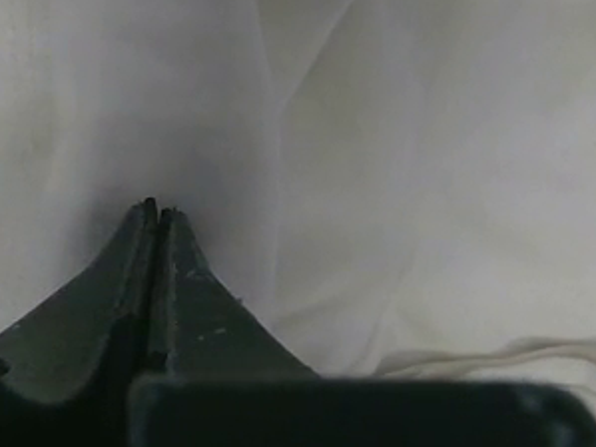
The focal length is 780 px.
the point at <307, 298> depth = 193mm
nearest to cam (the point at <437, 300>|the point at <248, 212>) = The point at <248, 212>
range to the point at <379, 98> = 184mm
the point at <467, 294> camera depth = 217mm
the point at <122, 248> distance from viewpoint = 118mm
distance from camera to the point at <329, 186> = 185mm
